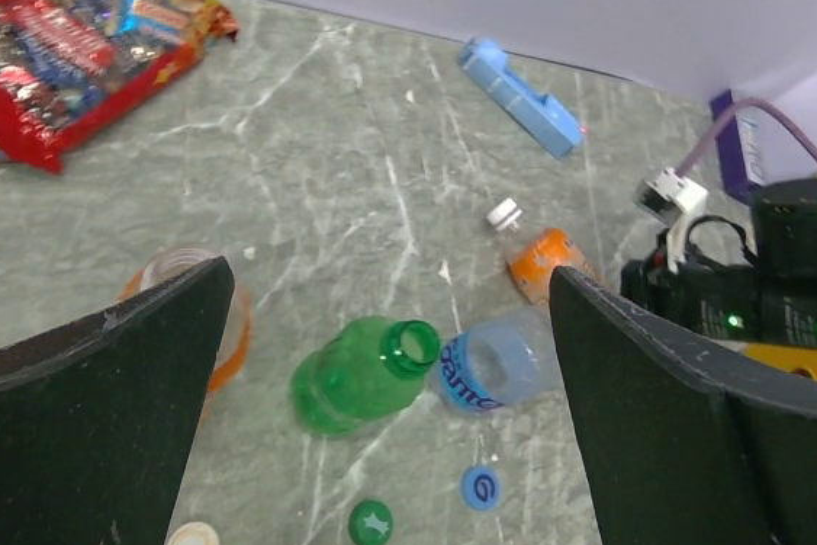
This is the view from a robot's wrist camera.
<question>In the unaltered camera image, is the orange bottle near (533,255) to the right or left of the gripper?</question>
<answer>right</answer>
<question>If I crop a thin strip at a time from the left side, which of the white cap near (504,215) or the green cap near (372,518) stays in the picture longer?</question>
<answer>the white cap</answer>
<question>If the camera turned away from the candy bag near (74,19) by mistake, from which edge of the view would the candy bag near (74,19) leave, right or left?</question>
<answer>left</answer>
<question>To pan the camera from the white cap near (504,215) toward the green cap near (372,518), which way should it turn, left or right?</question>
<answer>left</answer>
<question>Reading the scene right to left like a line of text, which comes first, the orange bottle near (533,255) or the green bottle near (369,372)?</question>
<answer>the orange bottle</answer>
